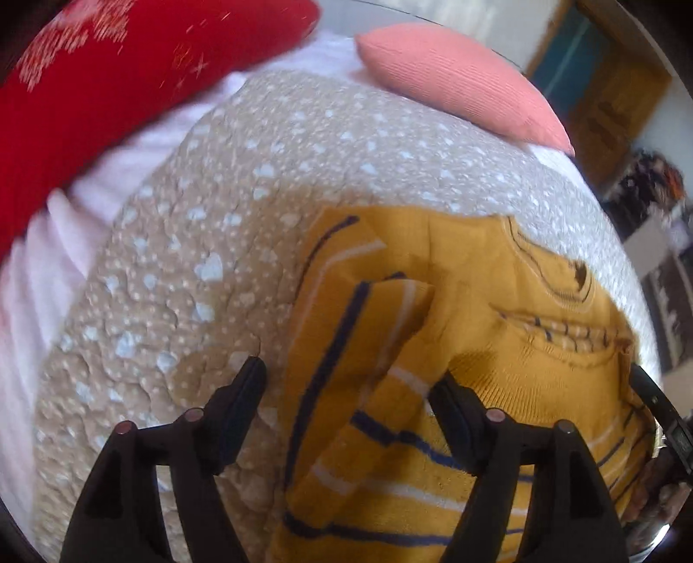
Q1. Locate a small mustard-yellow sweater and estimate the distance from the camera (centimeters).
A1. x=477, y=329, 10 centimeters

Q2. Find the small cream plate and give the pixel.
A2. No small cream plate in view, so I can't say.

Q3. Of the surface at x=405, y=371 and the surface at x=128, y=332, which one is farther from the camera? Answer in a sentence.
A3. Of the surface at x=128, y=332 and the surface at x=405, y=371, the more distant from the viewpoint is the surface at x=128, y=332.

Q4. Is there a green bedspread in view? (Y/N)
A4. N

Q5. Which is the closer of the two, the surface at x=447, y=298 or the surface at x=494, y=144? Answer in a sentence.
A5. The nearer to the camera, of the surface at x=447, y=298 and the surface at x=494, y=144, is the surface at x=447, y=298.

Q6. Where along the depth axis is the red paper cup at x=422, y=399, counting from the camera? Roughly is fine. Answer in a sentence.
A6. I don't see any red paper cup in this image.

